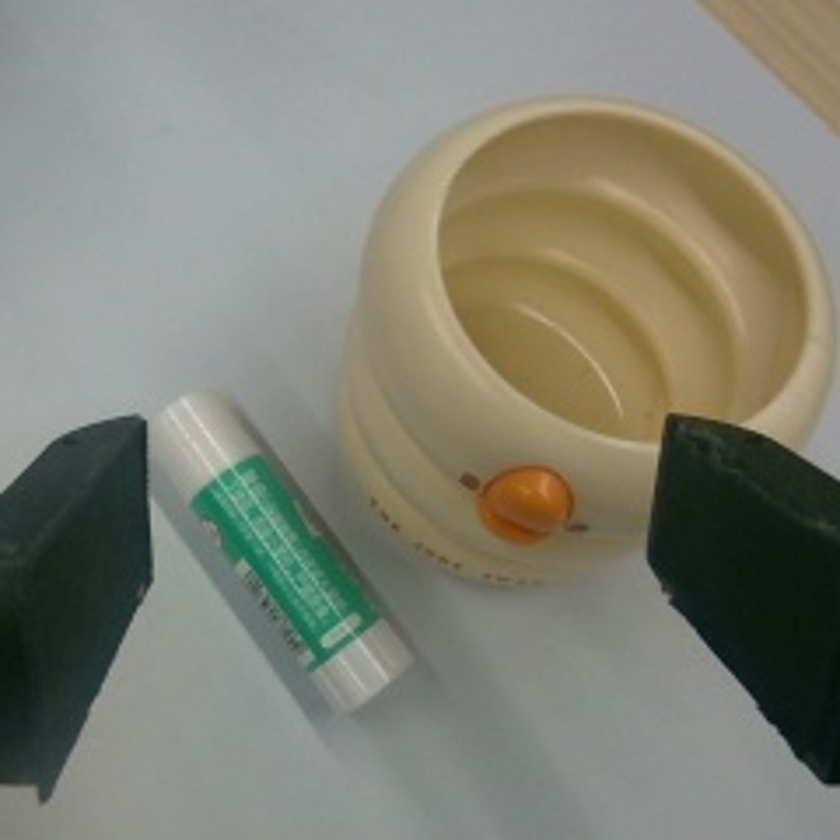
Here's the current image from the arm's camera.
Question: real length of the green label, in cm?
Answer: 5.6cm

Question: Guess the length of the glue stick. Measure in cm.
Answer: 9.4cm

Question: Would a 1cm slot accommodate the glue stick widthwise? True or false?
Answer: false

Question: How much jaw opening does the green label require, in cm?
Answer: 2.3cm

